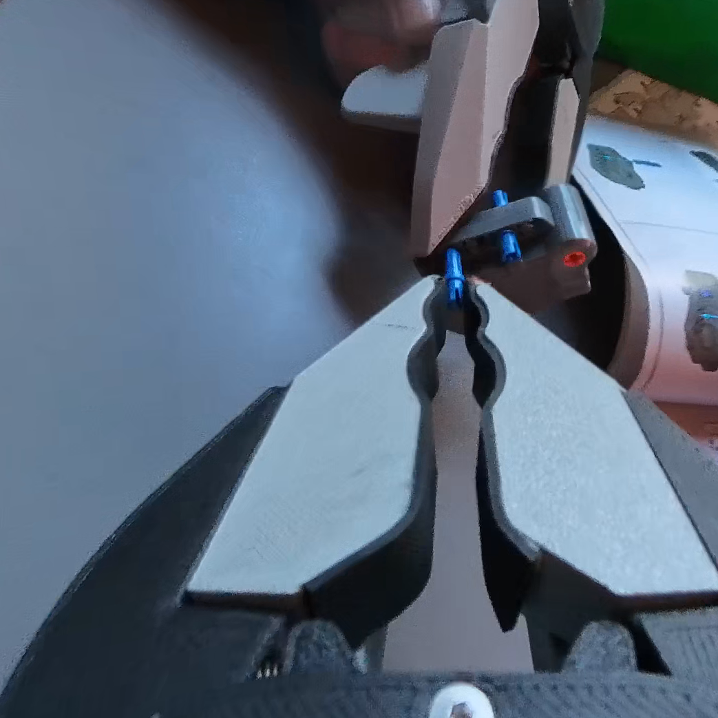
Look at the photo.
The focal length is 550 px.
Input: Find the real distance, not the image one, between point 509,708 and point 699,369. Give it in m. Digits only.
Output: 0.174
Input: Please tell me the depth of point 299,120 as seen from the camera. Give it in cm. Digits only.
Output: 24.7
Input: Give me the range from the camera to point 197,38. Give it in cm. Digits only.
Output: 25.7
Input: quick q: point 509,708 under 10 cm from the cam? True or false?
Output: True
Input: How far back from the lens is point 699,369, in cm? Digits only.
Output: 18.3
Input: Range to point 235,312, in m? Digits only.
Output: 0.203
